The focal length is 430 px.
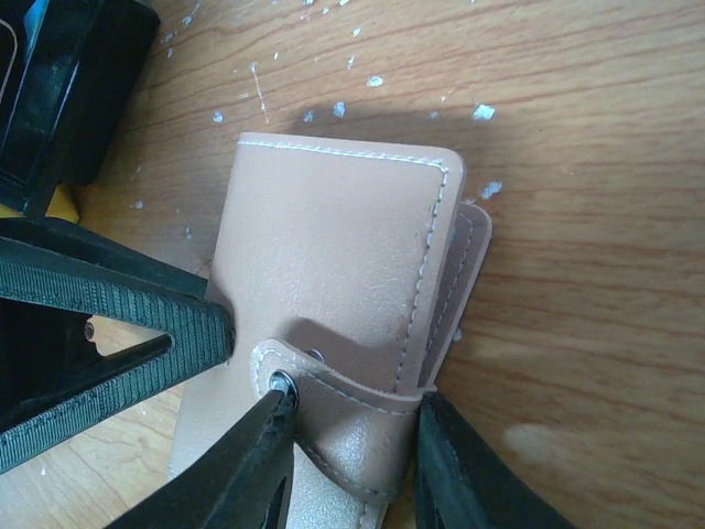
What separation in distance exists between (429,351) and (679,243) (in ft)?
0.16

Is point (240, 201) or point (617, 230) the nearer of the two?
point (617, 230)

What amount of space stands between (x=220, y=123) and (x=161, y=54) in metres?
0.07

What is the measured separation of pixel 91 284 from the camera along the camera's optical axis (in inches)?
4.13

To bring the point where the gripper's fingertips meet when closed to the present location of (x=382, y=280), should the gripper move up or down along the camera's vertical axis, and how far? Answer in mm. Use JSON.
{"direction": "up", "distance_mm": 29}

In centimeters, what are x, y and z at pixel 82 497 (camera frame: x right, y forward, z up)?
(-14.0, 22.0, -12.1)

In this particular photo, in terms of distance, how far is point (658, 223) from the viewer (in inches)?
2.87

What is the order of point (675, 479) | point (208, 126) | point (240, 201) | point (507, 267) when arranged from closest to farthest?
point (675, 479), point (507, 267), point (240, 201), point (208, 126)

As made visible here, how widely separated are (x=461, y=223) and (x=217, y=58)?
0.13m

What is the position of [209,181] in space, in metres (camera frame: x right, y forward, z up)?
(-0.055, 0.165, 0.031)

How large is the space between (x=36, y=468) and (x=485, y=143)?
0.33 meters

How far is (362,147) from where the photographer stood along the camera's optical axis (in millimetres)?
93

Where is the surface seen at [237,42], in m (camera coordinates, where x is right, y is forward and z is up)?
(-0.043, 0.161, 0.083)

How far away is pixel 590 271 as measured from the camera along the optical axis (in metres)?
0.08

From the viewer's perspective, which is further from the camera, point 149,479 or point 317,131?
point 149,479

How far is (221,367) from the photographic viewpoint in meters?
0.12

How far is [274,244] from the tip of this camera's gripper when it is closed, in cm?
4.4

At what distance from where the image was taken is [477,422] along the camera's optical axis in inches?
3.57

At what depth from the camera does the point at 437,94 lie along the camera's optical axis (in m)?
0.10

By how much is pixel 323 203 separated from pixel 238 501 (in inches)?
2.42

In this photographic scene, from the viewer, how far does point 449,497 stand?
2.50 inches

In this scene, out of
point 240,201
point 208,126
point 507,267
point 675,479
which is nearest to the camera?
point 675,479

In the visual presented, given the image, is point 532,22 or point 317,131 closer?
point 532,22

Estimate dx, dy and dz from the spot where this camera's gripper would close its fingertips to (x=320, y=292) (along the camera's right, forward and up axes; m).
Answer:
(-0.009, 0.001, 0.026)

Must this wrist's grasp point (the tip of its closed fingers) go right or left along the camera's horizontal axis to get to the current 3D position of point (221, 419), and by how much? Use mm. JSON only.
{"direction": "left", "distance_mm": 36}

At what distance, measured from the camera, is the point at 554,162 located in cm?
8.5

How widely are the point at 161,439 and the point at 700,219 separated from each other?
18.7 cm
